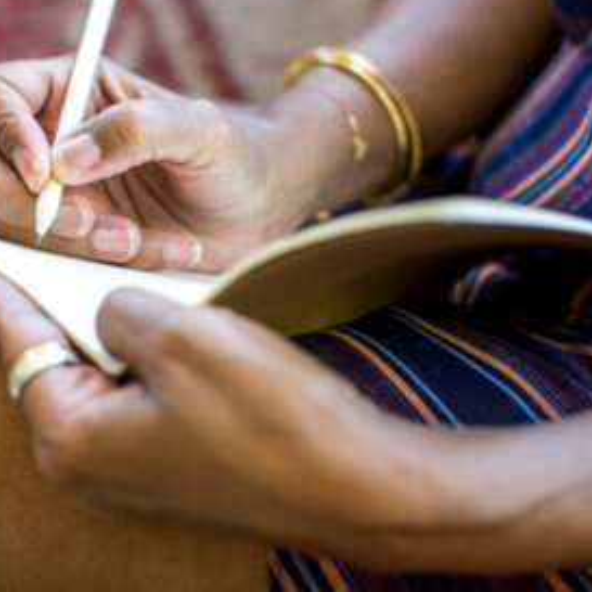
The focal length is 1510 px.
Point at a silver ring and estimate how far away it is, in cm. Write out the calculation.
Location: (37, 365)
Edge pixels: (7, 384), (68, 348)
Size in the image = √((68 − 7)² + (384 − 348)²) = 71 px
Actual size ≈ 2.0 cm
Depth = focal length × actual size ÷ size in the image = 1510 × 2.0 ÷ 71 = 42.5 cm
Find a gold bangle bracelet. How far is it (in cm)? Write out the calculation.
Location: (384, 100)
Edge pixels: (322, 46), (419, 174)
Size in the image = √((419 − 322)² + (174 − 46)²) = 161 px
Actual size ≈ 6.2 cm
Depth = focal length × actual size ÷ size in the image = 1510 × 6.2 ÷ 161 = 58.1 cm
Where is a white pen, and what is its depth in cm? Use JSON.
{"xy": [92, 44], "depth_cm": 49.9}
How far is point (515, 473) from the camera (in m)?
0.38
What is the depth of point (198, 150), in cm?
48.2
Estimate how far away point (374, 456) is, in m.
0.38
